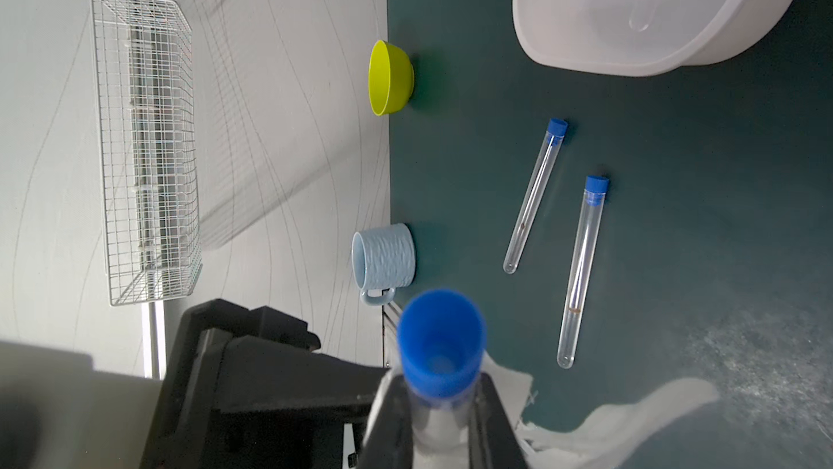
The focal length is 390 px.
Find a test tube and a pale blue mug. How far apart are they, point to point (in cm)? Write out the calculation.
Test tube: pixel (534, 197), depth ≈ 37.0 cm
Pale blue mug: pixel (384, 260), depth ≈ 61.8 cm
Offset in the image plane ≈ 20.3 cm
Depth offset = 61.8 - 37.0 = 24.8 cm
Total distance = √(offset in the image plane² + depth offset²) = √(20.3² + 24.8²) = 32.0 cm
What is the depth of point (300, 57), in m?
0.698
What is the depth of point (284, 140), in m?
0.695
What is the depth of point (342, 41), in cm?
72.6
